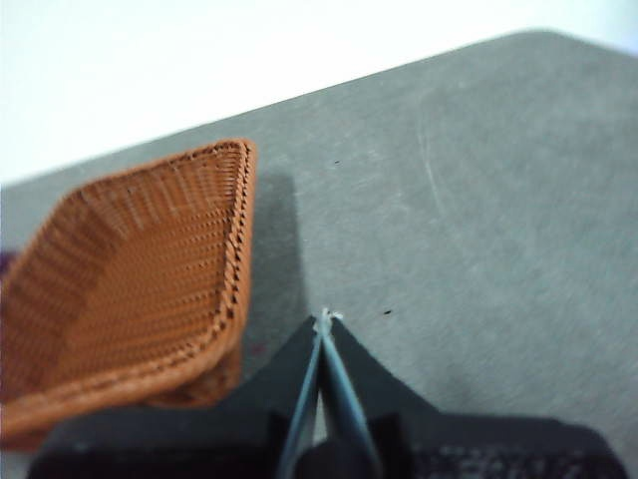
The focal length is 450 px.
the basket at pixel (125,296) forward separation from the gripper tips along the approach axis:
8.1 in
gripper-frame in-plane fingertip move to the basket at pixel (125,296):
6.3 in left and 4.0 in down
